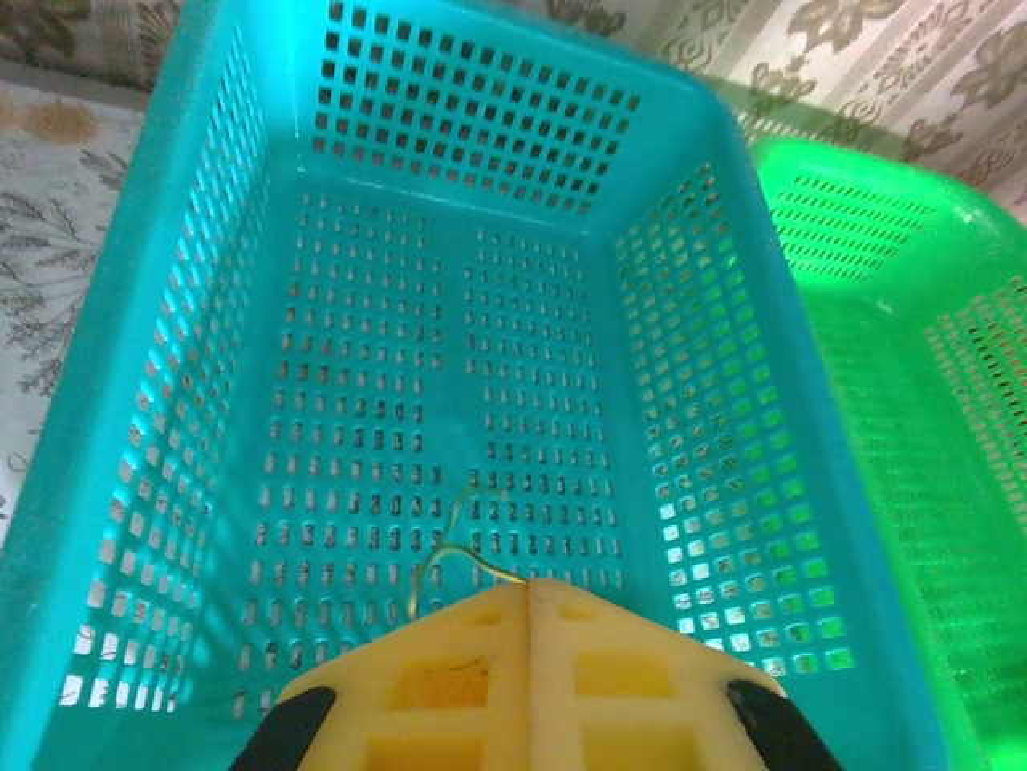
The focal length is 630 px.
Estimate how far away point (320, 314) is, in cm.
30.3
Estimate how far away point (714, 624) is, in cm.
26.9
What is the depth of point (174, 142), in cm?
19.6
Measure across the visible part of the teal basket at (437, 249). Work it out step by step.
Actual span: about 26.0 cm
Edges: (62, 384), (827, 385)
Span in pixels = sqrt((827 - 62)^2 + (385 - 384)^2) = 765 px
